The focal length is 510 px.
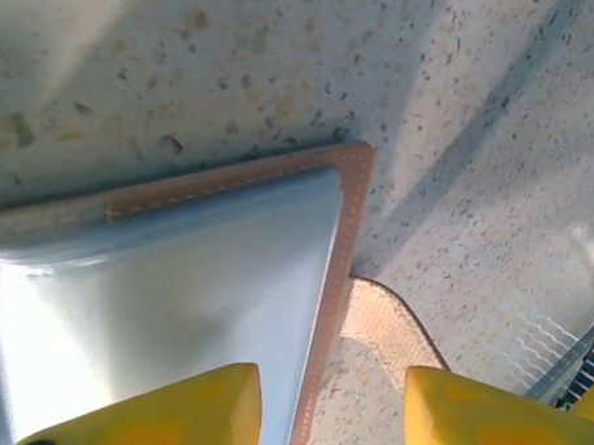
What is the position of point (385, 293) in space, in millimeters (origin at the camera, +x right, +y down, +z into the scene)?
(23, 18, 132)

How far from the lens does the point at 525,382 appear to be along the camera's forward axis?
16.58 inches

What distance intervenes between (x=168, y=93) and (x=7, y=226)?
0.03m

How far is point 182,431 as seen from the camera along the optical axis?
0.234 ft

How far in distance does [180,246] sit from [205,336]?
0.02 metres

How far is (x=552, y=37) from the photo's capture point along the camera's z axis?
15.1cm

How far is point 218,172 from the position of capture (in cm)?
8.8

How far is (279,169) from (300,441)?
0.332 ft

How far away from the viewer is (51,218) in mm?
72

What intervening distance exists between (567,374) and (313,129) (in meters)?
0.59

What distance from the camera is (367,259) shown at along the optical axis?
14.3 centimetres

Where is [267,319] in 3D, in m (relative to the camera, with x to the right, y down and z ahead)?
(-0.006, 0.020, 0.109)

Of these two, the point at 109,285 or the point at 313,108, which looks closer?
the point at 109,285

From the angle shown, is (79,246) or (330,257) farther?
(330,257)

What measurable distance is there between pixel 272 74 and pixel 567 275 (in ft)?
1.02

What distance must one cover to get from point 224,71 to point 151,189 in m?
0.02

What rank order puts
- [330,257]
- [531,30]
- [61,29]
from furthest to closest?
1. [531,30]
2. [330,257]
3. [61,29]

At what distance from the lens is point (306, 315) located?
0.390ft

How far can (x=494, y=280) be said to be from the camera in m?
0.23

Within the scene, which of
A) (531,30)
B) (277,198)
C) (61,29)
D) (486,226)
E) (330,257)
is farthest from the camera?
(486,226)

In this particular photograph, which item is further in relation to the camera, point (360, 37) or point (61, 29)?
point (360, 37)

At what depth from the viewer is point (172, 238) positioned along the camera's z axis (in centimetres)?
8.1

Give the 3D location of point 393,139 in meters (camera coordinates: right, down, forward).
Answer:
(0.024, -0.020, 0.123)
